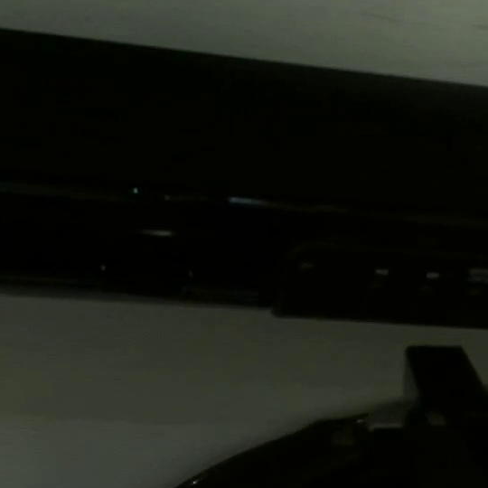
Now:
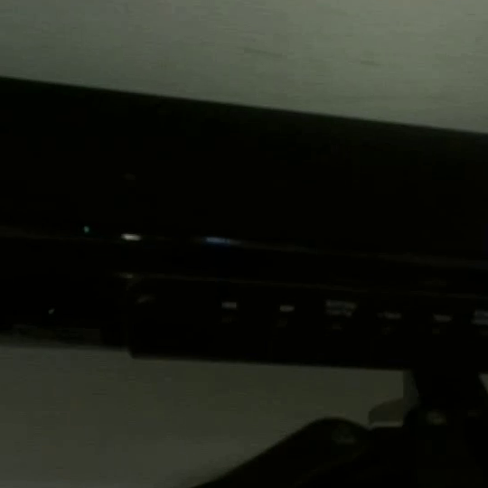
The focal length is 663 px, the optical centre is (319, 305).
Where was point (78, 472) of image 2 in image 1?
[190, 415]
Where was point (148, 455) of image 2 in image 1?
[255, 400]
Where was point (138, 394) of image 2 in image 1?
[248, 345]
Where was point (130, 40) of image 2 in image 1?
[255, 4]
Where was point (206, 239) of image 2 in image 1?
[363, 211]
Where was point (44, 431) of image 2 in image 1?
[162, 377]
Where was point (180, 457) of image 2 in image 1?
[284, 403]
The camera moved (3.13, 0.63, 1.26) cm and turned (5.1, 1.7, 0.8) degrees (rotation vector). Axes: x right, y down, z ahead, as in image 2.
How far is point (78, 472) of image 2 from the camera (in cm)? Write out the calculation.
In image 1: (190, 415)
Lens distortion: small
With the camera's turn undone = (190, 415) rotated by (-5.1, -1.7, -0.8) degrees = (169, 480)
Parallax in x = 169 - 78 = 91 px
Pixels from centre = 169 - 319 = -150 px
Depth = (focal length * move right - pixels from centre * move ahead) / parallax = (663 * 3.13 - (-150) * 1.26) / 91 = (2075.19 - (-189)) / 91 = 2264.19 / 91 = 24.9 cm
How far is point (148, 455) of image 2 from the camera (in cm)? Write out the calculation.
In image 1: (255, 400)
Lens distortion: small
With the camera's turn undone = (255, 400) rotated by (-5.1, -1.7, -0.8) degrees = (236, 463)
Parallax in x = 236 - 148 = 88 px
Pixels from centre = 236 - 319 = -83 px
Depth = (focal length * move right - pixels from centre * move ahead) / parallax = (663 * 3.13 - (-83) * 1.26) / 88 = (2075.19 - (-104.58)) / 88 = 2179.77 / 88 = 24.8 cm
